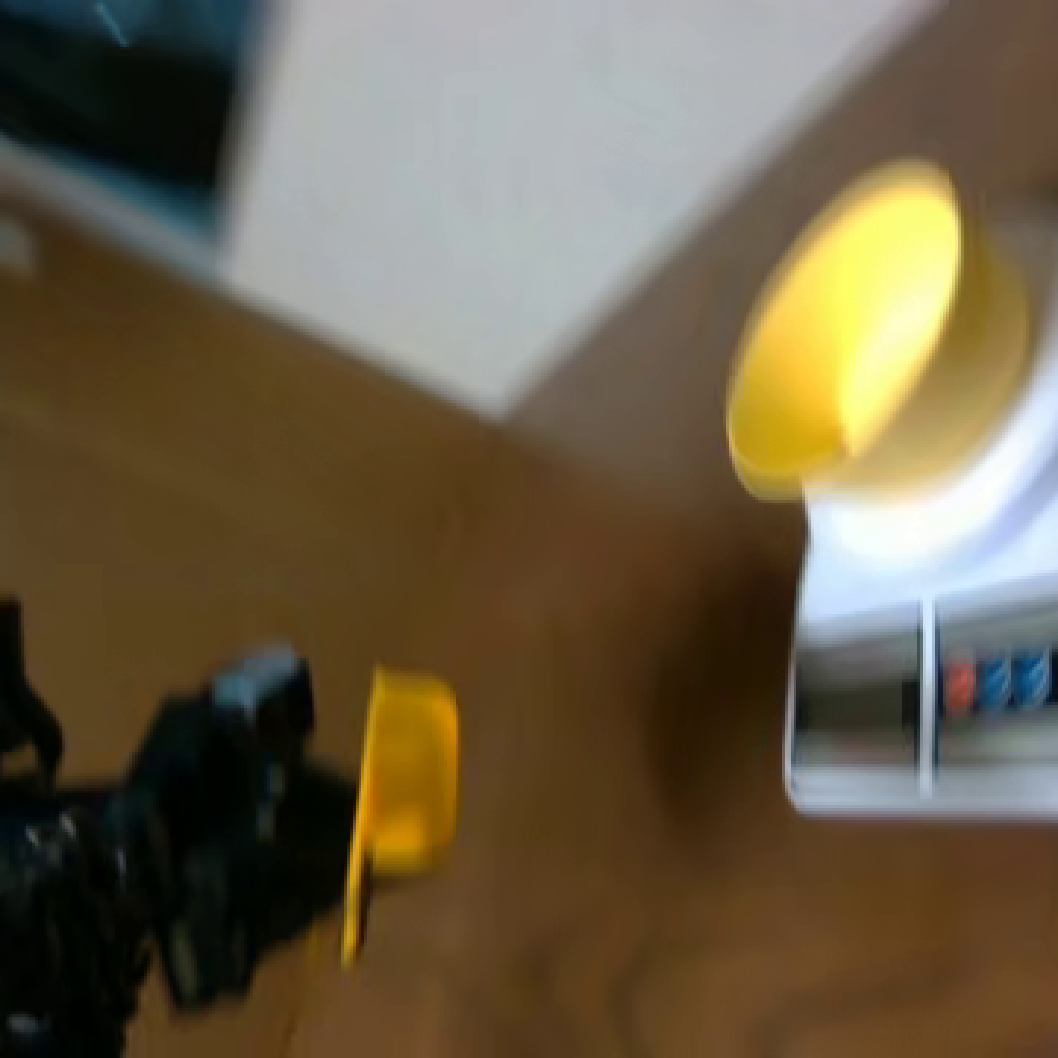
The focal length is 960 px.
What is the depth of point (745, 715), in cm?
43.4
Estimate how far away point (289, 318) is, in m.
1.094
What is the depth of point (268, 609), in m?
1.008
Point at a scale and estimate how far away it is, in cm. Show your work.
Location: (980, 489)
Opposite edges: (947, 180), (952, 815)
Apparent size = sqrt((952 - 947)^2 + (815 - 180)^2) = 635 px
Actual size: about 20.2 cm
Distance from the camera = focal length * actual size / apparent size = 960 * 20.2 / 635 = 30.5 cm
